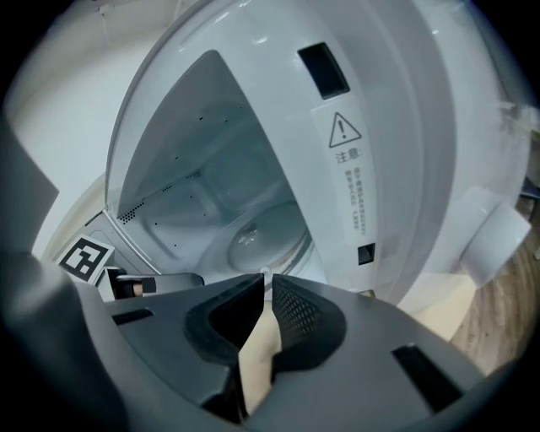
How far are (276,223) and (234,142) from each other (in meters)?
0.205

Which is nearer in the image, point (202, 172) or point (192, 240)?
point (192, 240)

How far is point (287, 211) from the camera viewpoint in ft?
0.815

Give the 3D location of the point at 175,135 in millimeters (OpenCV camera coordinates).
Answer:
(-137, -112, 143)

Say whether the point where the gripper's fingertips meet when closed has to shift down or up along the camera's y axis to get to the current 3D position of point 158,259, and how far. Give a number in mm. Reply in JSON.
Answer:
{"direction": "down", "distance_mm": 38}

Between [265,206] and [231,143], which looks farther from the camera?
[265,206]

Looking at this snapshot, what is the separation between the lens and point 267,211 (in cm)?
29.4

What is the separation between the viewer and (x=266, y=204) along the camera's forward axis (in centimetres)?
33.8

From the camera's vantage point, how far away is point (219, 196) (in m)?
0.386

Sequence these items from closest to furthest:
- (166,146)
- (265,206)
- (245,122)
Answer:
(166,146), (245,122), (265,206)

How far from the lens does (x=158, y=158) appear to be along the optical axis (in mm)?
158

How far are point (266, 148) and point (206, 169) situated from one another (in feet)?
0.616

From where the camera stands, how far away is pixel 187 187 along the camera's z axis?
1.022 feet

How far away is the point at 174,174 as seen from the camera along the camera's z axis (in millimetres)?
238

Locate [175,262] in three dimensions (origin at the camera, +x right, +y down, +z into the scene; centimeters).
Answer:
(-20.0, 10.6, 22.1)

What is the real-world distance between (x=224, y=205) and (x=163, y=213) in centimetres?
18.8

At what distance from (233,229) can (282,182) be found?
0.176m

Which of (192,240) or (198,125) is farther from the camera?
(192,240)

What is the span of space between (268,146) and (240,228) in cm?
20.4

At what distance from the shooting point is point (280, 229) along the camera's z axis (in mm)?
217

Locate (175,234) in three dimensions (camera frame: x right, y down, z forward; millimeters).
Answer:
(-219, 52, 254)

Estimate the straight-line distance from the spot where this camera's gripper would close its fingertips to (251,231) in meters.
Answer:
0.151

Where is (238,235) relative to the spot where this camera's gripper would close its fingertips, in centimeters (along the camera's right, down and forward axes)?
(-6.2, -0.3, 16.1)

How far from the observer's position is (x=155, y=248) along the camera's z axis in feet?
0.638

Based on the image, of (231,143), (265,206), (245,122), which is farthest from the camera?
(265,206)

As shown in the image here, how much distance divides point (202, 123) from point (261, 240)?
0.213 m
